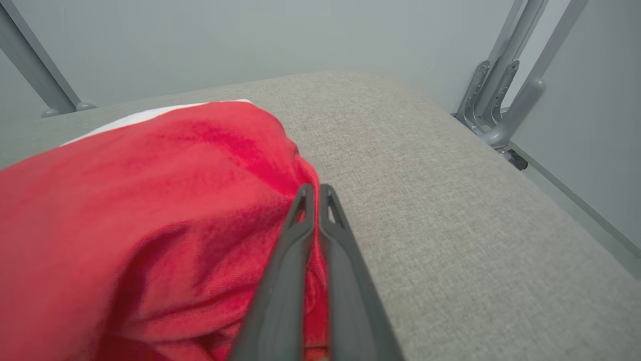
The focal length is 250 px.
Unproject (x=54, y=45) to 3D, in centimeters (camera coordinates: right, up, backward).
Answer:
(-46.9, 23.6, -40.3)

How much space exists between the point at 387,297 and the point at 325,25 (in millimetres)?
540

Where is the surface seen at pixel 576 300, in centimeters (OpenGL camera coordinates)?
(13.4, -6.3, -11.8)

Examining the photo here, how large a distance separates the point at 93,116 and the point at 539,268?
38.3 cm

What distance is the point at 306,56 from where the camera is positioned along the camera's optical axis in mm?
540

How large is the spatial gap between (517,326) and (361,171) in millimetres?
117

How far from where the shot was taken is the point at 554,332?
108 mm

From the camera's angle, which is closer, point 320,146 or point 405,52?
point 320,146

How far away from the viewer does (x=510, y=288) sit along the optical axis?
122mm

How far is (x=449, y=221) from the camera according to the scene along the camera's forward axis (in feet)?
0.490

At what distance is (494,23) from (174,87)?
0.763m

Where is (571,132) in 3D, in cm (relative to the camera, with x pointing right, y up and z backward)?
(54.4, 10.0, -50.1)

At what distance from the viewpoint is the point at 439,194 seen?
16.4 centimetres

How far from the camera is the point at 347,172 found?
175mm

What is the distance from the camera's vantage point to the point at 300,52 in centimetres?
53.1

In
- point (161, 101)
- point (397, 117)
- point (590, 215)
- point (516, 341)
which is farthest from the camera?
point (590, 215)

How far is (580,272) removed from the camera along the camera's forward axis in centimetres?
13.0

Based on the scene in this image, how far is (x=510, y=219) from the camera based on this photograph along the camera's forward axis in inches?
6.03

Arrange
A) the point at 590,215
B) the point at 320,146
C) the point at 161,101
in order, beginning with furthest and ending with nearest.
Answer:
the point at 590,215
the point at 161,101
the point at 320,146

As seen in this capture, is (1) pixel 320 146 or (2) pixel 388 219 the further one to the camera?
(1) pixel 320 146

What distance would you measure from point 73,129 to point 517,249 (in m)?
0.364

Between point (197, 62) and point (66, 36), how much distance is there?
0.214 m

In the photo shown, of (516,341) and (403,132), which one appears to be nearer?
(516,341)
